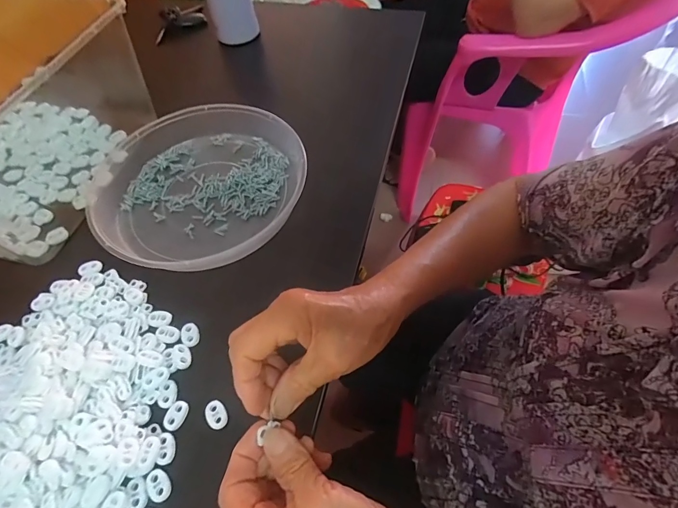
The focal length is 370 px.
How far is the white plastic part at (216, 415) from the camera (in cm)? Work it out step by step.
Opposite edges: (216, 399), (216, 430)
True size: about 2.5 cm
Size in pixels = 430 - 399 = 31 px
Distance from the camera = focal length * true size / size in pixels = 370 * 2.5 / 31 = 29.8 cm
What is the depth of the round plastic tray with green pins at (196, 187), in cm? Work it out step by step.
Opposite edges: (89, 187), (303, 187)
True size: about 24.7 cm
Size in pixels = 303 - 89 = 214 px
Distance from the camera = focal length * true size / size in pixels = 370 * 24.7 / 214 = 42.7 cm
